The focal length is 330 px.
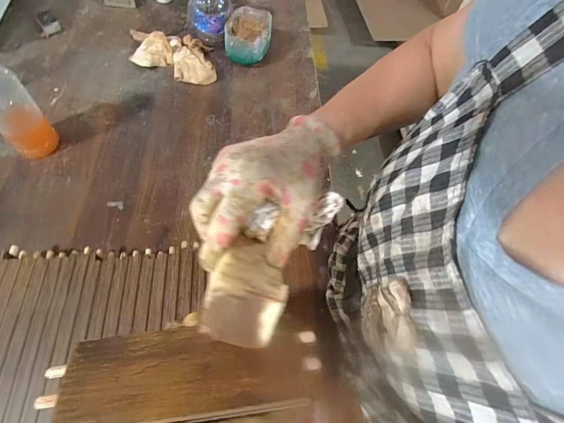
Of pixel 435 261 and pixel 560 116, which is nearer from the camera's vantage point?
pixel 560 116

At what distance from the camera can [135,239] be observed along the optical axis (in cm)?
44.6

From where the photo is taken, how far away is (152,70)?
58.6cm

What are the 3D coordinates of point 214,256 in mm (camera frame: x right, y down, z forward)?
(-50, 31, 235)

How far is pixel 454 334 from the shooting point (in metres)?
0.197

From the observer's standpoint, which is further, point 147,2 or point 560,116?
point 147,2

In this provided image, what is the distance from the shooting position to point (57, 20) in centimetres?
59.0

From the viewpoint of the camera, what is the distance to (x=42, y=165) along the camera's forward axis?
474mm

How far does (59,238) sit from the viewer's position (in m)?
0.430

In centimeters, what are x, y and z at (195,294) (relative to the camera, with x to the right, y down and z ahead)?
(-9.8, 9.1, 36.5)

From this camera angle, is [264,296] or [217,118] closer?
[264,296]

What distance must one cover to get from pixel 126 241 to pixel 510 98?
0.443 metres

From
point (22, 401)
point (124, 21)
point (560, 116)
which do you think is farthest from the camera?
point (124, 21)

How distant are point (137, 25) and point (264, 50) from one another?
11.39 inches

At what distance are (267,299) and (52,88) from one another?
59.3cm

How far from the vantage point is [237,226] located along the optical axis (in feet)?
0.748

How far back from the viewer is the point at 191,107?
562 mm

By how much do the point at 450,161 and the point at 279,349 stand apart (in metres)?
0.184

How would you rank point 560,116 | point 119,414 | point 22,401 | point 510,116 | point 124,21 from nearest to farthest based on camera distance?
1. point 560,116
2. point 510,116
3. point 119,414
4. point 22,401
5. point 124,21

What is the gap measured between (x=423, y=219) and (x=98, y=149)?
0.488 m

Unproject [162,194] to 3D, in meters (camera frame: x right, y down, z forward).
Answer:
(-0.181, -0.026, 0.478)

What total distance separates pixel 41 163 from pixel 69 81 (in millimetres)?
178

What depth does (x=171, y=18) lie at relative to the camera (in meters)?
0.671
